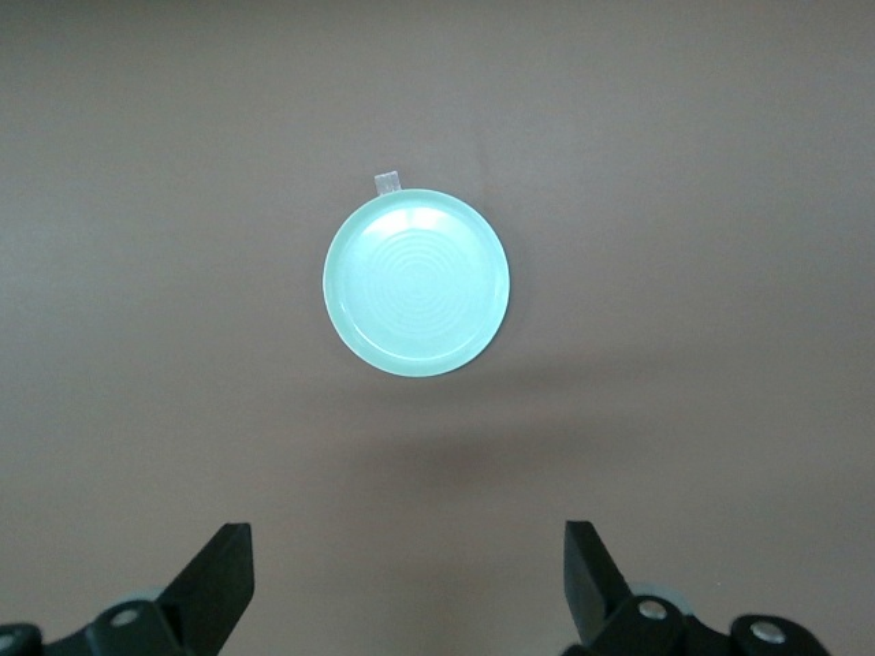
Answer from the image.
### What's the plate's width? Use m. A rough figure will do. Answer in JSON.
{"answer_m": 0.18}

### For this image, determine the depth of the plate. Use m. A rough figure will do. Answer in JSON.
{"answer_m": 0.53}

